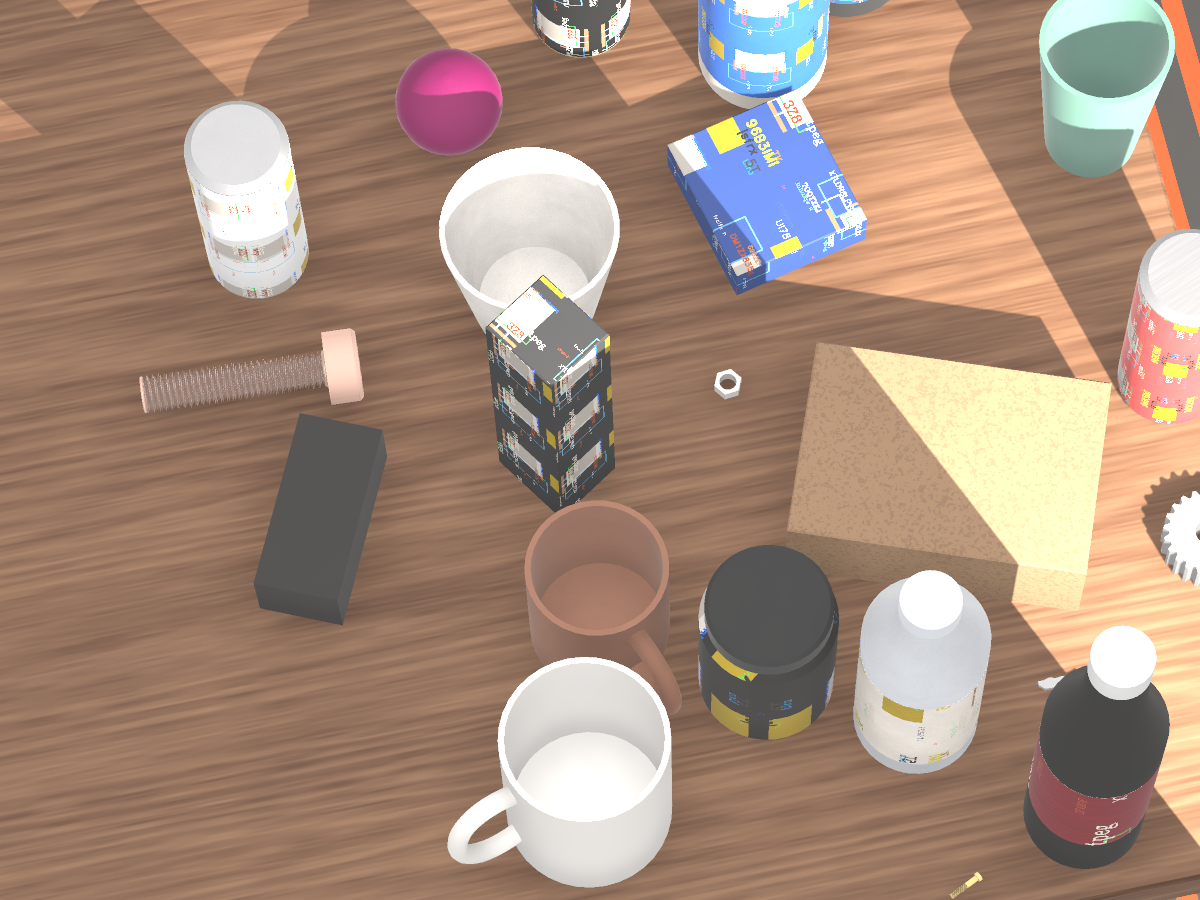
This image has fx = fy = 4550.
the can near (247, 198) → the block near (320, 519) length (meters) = 0.17
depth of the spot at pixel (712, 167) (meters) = 2.39
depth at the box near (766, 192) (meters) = 2.38
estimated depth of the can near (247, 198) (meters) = 2.28
